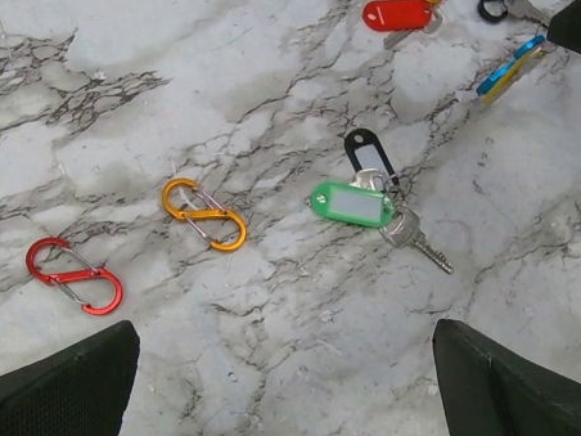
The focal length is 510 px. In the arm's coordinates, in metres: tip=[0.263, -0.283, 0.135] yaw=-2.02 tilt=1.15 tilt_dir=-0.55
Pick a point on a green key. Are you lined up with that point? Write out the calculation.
Green key: at (347, 203)
Where the gripper would land, going straight down: (241, 364)
Gap right in the picture ≈ 0.058 m
Gap up in the picture ≈ 0.092 m
Picture right, in the arm's axes = (cos(yaw), sin(yaw)) = (cos(-2.02), sin(-2.02)) = (-0.434, -0.901)
Picture up, in the arm's axes = (-sin(yaw), cos(yaw)) = (0.901, -0.434)
Move = gap right × picture right + gap up × picture up = 0.058 × (-0.434, -0.901) + 0.092 × (0.901, -0.434) = (0.058, -0.092) m
Target = tip + move = (0.263, -0.283) + (0.058, -0.092) = (0.321, -0.375) m
Length of the move = √(0.058² + (-0.092)²) = 0.109 m
Lined up (within 0.02 m)? 0.109 ≥ 0.02, so no
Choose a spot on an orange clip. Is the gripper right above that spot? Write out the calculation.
Orange clip: at (216, 211)
Where the gripper would land, going straight down: (241, 364)
Gap right in the picture ≈ -0.017 m
Gap up in the picture ≈ 0.081 m
Picture right, in the arm's axes = (cos(yaw), sin(yaw)) = (cos(-2.02), sin(-2.02)) = (-0.434, -0.901)
Picture up, in the arm's axes = (-sin(yaw), cos(yaw)) = (0.901, -0.434)
Move = gap right × picture right + gap up × picture up = -0.017 × (-0.434, -0.901) + 0.081 × (0.901, -0.434) = (0.080, -0.020) m
Target = tip + move = (0.263, -0.283) + (0.080, -0.020) = (0.343, -0.303) m
Length of the move = √(0.080² + (-0.020)²) = 0.082 m
Lined up (within 0.02 m)? 0.082 ≥ 0.02, so no
